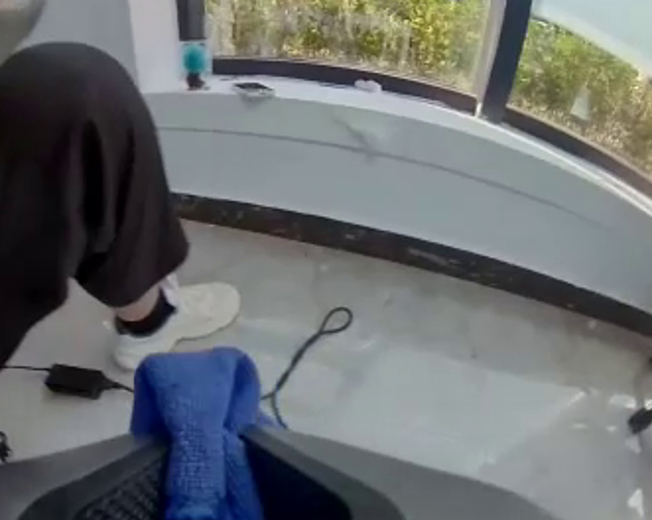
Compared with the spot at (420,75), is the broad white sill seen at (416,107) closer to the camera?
yes
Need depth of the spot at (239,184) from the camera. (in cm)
76.3cm
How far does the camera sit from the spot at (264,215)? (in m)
0.814m
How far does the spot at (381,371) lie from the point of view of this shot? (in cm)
60.0cm
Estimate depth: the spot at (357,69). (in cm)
84.0cm
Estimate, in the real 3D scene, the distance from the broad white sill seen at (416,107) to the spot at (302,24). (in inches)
17.0in
